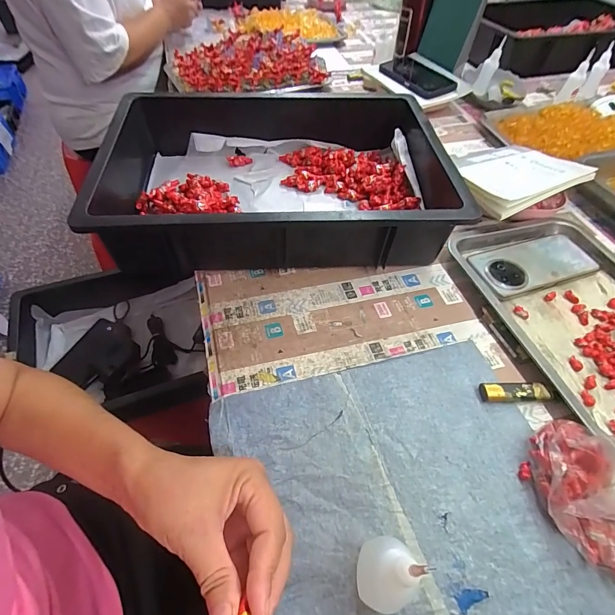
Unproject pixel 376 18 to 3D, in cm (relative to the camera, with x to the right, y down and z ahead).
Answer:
(21.3, -90.2, 120.7)

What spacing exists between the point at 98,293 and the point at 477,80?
909mm

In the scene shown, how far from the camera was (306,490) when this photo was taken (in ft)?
0.99

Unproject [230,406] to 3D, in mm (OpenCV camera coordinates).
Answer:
(-78, 100, 349)

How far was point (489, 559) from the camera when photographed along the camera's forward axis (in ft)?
0.92

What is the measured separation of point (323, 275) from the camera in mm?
473

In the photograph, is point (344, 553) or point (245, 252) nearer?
point (344, 553)

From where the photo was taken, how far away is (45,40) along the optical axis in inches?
35.99

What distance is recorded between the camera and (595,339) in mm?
421

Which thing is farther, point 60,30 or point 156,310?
point 60,30

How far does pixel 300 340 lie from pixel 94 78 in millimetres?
959

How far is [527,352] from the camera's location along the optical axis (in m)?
0.40

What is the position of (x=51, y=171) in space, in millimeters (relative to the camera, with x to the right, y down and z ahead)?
(-1330, -695, 1853)

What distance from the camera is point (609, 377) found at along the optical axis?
391 mm

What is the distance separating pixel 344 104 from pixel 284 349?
0.44m

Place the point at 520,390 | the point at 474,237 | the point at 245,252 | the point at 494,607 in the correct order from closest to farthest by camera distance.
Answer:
1. the point at 494,607
2. the point at 520,390
3. the point at 245,252
4. the point at 474,237

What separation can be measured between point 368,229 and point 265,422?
0.782 feet

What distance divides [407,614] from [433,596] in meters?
0.03

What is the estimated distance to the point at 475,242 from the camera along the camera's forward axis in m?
0.51

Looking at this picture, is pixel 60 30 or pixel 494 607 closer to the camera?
pixel 494 607

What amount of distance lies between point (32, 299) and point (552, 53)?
123.2 centimetres

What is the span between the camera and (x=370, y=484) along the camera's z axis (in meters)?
0.31

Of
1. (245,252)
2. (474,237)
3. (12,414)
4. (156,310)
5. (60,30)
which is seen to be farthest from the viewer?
(60,30)
